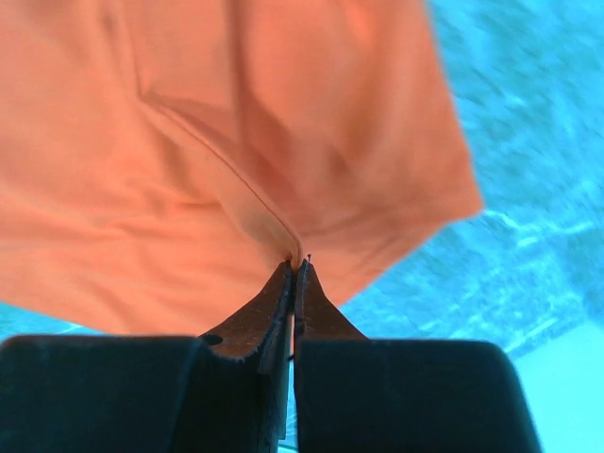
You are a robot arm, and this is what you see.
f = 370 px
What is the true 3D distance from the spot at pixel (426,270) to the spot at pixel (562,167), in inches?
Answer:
about 4.3 inches
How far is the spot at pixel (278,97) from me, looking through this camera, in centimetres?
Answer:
about 16.9 centimetres
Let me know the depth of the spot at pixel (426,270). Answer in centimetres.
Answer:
about 27.1 centimetres
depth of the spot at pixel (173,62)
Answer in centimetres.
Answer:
about 15.1 centimetres
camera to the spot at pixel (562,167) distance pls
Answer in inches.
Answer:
about 9.2 inches
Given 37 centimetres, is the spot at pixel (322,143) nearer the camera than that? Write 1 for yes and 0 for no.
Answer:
1
